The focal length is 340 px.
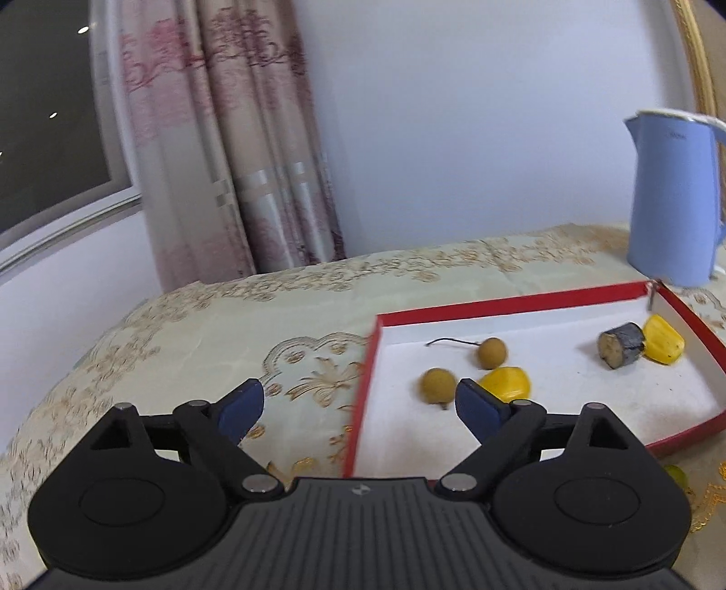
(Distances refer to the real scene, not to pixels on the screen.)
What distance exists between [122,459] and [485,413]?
115mm

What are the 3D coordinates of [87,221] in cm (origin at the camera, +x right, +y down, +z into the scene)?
(-71.1, -20.9, 65.4)

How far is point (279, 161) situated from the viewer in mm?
943

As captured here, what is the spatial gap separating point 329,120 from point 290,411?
1152 mm

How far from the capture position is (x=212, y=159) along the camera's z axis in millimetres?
751

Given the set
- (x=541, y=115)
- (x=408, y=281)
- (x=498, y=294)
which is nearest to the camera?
(x=498, y=294)

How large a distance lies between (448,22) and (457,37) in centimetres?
6.7

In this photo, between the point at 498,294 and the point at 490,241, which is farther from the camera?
the point at 490,241

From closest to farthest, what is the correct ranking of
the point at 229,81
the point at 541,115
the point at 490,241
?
the point at 490,241 → the point at 229,81 → the point at 541,115

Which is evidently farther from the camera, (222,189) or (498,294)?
(222,189)

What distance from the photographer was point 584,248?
1.477ft

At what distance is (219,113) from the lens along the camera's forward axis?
727mm

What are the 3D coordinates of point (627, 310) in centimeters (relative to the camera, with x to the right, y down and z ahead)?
(28.8, 0.9, 28.4)

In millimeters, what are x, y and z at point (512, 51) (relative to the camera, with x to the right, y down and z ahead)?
(461, -760, 747)

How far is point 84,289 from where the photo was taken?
0.668 metres

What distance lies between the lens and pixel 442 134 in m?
0.994

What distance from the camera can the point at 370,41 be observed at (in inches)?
36.22

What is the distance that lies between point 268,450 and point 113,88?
103.7cm

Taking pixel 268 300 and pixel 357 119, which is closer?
pixel 268 300

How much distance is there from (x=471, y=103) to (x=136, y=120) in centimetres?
96.9

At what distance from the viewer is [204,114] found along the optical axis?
0.700 metres

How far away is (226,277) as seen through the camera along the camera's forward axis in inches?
32.00

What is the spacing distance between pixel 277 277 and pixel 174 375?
26.9cm
